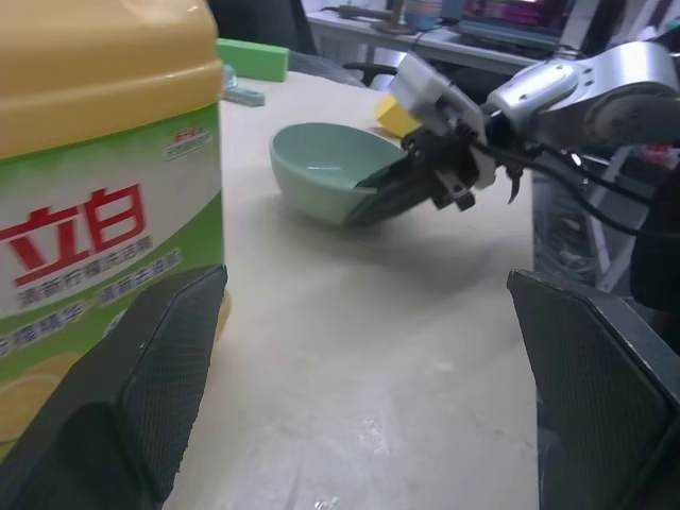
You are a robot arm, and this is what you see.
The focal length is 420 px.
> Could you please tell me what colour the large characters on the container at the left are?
The large characters are red.
> So how far away from us is the point at (537,424) in this picture? (Unit: centimeters)
22.9 cm
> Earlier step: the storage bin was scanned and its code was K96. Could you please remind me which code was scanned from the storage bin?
The storage bin's code was K96.
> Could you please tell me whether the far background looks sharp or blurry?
The far background looks rather blurry.
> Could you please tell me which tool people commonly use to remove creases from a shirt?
A clothes iron
> Need depth of the jug @ (95,160) from the camera. (Unit: centimeters)
12.0 cm
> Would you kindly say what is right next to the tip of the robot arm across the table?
A bowl
> What's the distance to the point at (148,162) from the camera position? (Unit: centimeters)
13.3 cm
